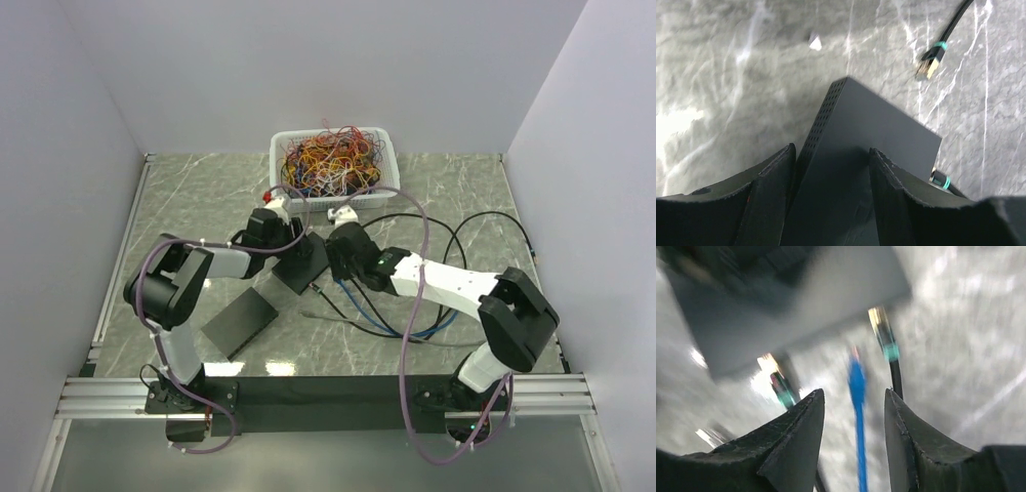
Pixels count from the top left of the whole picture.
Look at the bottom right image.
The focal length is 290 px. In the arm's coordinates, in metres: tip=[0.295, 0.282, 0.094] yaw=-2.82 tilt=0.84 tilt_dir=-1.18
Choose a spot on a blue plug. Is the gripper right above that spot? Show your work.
Blue plug: at (856, 379)
Going straight down, the gripper lands at: (865, 381)
Error right in the image ≈ -0.008 m
Error up in the image ≈ 0.002 m
Image right, in the arm's axes = (cos(yaw), sin(yaw)) = (cos(-2.82), sin(-2.82)) = (-0.949, -0.316)
Image up, in the arm's axes = (-sin(yaw), cos(yaw)) = (0.316, -0.949)
Move = error right × image right + error up × image up = -0.008 × (-0.949, -0.316) + 0.002 × (0.316, -0.949) = (0.008, 0.001) m
Goal = tip + move = (0.295, 0.282) + (0.008, 0.001) = (0.303, 0.283) m
Length of the move = √(0.008² + 0.001²) = 0.008 m
Lined up (within 0.02 m)? 0.008 < 0.02, so yes
